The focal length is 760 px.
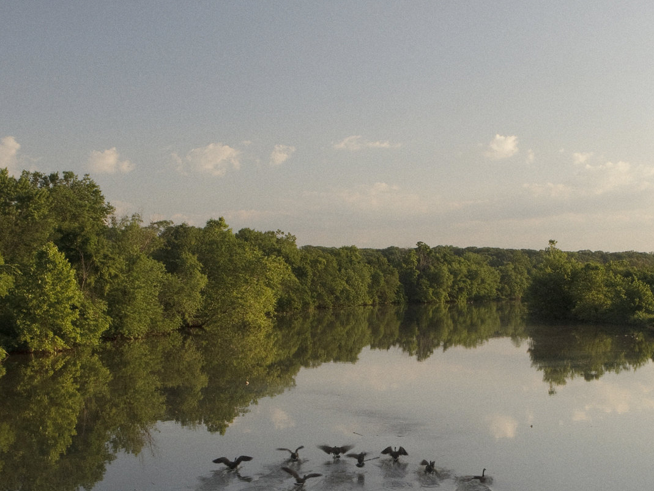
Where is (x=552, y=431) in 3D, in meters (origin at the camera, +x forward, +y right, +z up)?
(25.25, 7.79, -6.47)

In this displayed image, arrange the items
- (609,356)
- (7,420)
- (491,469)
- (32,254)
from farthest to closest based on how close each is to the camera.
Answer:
1. (32,254)
2. (609,356)
3. (7,420)
4. (491,469)

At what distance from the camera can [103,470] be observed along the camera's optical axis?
2270 cm

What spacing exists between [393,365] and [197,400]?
16.1 m

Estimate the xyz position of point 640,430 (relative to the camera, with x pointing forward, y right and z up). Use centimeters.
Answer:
(2518, 1104, -659)

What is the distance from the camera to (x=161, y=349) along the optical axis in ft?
185

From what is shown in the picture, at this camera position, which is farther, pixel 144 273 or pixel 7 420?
pixel 144 273

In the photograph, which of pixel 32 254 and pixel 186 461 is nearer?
pixel 186 461

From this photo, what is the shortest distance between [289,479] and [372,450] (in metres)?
3.84

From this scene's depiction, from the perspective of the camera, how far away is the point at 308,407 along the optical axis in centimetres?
3195

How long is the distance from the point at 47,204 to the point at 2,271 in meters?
18.2

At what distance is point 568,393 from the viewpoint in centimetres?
3418

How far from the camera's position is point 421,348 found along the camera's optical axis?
58.5 metres

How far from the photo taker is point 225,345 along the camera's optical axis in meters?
60.1

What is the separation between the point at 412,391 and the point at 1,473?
18231mm

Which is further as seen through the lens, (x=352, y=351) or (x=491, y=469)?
(x=352, y=351)

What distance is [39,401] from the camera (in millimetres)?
34858

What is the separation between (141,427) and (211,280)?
4907cm

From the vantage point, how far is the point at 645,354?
169 feet

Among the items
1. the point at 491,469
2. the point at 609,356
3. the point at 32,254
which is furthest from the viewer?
the point at 32,254

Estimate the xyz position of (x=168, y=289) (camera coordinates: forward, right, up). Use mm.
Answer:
(68486, -12673, -3870)

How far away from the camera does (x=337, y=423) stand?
28.1m

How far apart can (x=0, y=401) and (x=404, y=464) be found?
20999 millimetres
